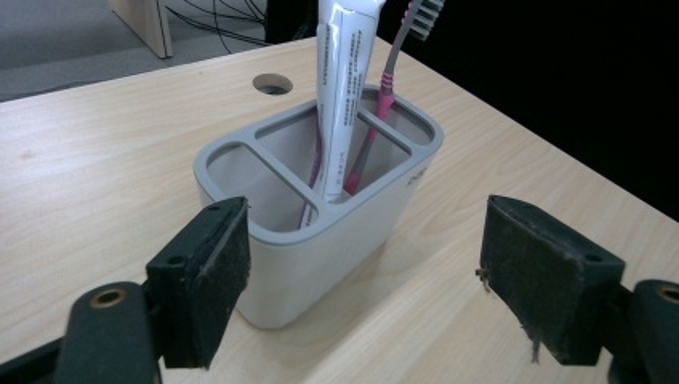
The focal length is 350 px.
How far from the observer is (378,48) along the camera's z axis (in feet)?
1.839

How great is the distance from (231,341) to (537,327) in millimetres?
197

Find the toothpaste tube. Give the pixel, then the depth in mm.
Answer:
(341, 88), 198 mm

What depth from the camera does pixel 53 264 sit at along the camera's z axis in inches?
9.22

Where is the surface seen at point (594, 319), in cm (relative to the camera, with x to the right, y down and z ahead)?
(5.0, 2.5, 6.7)

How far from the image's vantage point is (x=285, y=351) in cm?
22.5

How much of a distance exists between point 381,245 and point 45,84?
62.22 inches

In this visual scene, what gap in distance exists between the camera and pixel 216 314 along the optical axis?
0.246ft

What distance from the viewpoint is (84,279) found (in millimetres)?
232

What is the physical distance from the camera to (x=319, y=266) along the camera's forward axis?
19.4 centimetres

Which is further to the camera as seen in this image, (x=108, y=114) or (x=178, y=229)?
(x=108, y=114)

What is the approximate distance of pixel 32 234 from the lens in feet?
0.807

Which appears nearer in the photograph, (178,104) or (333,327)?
(333,327)

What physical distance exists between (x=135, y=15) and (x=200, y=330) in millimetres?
1925

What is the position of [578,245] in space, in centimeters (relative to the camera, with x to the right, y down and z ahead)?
(4.8, 1.1, 6.9)

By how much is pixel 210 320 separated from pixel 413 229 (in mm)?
263

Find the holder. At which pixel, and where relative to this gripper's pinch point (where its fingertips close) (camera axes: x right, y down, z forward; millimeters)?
(321,264), offset (-20, 33, 80)

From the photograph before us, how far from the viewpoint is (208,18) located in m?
1.824

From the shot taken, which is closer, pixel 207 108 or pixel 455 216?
pixel 455 216
